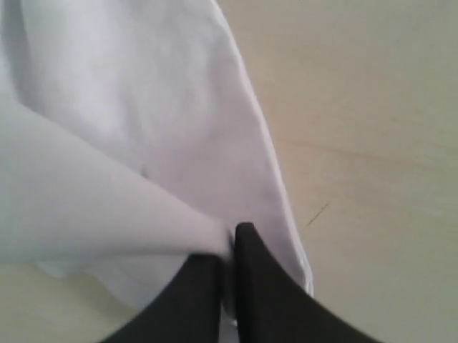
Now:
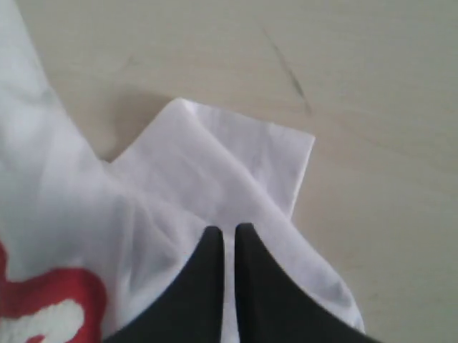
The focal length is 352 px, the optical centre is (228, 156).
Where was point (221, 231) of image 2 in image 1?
on the gripper
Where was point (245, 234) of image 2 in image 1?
on the gripper
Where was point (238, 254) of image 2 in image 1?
on the gripper
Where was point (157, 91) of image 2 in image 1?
out of view
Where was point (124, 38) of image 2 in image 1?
out of view
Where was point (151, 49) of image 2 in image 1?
out of view
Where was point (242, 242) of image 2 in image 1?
on the gripper
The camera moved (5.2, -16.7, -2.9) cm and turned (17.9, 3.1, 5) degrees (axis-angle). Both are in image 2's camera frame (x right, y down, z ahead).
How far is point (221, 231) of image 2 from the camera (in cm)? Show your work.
Match in image 1: it moves with the camera, so can't triangulate
Depth by eye ≈ 10.8 cm
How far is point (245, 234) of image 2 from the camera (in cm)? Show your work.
Match in image 1: it moves with the camera, so can't triangulate
Depth by eye ≈ 10.5 cm
